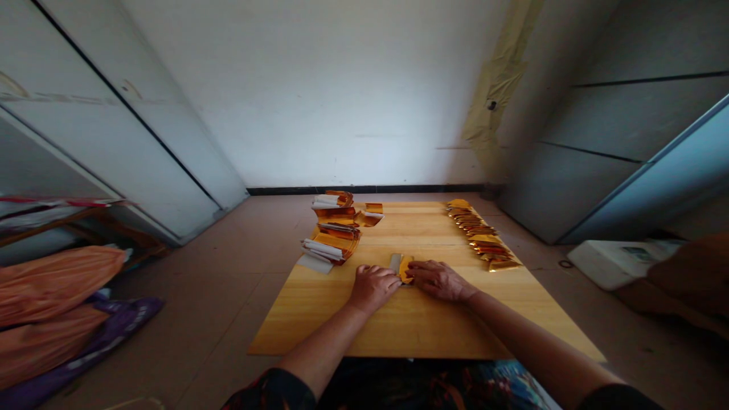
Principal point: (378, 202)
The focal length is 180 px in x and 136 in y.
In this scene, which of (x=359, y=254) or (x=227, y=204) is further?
(x=227, y=204)

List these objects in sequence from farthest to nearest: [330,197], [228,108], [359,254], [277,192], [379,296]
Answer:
1. [277,192]
2. [228,108]
3. [330,197]
4. [359,254]
5. [379,296]

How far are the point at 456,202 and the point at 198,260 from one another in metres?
1.553

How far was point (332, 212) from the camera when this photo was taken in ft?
2.342

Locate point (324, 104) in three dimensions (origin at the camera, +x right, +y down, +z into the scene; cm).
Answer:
(-39.7, -95.5, 131.1)

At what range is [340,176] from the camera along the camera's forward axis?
169.7 centimetres

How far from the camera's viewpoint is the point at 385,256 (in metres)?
0.501

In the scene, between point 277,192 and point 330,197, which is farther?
point 277,192

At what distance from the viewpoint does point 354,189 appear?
1.906 meters

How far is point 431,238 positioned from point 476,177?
1591mm

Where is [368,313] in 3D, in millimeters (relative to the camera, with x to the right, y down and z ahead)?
(-19, 276, 334)

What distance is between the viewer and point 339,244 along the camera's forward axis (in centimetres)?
51.6

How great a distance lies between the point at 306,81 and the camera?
4.022ft

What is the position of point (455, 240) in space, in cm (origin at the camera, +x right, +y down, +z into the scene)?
(23.6, 15.5, 54.7)

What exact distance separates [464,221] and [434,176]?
1288 millimetres

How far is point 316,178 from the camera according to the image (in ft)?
5.702

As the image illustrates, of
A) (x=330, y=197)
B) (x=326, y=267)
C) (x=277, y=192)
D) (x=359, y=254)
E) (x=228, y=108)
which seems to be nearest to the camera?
(x=326, y=267)

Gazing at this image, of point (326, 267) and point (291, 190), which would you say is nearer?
point (326, 267)

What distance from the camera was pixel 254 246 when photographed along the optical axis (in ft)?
3.913

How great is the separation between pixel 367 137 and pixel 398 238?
127.6cm

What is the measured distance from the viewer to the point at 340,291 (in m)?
0.418

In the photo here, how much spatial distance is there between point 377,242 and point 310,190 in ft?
4.981

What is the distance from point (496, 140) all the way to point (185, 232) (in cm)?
256.3
